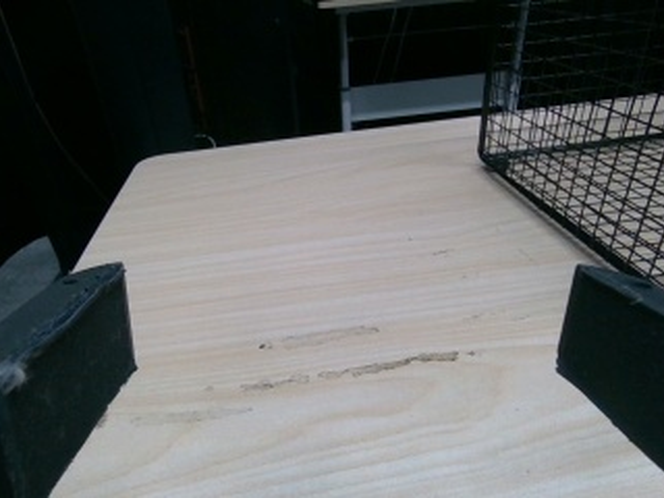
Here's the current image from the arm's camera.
Distance of point (x=393, y=254) from the lens? I need it in mm. around 283 millimetres
How far does point (x=301, y=175) lie from the point of view of this shot? I need it in mm. around 400 millimetres
Which one is less deep in the scene, point (x=422, y=256) or point (x=289, y=52)? point (x=422, y=256)
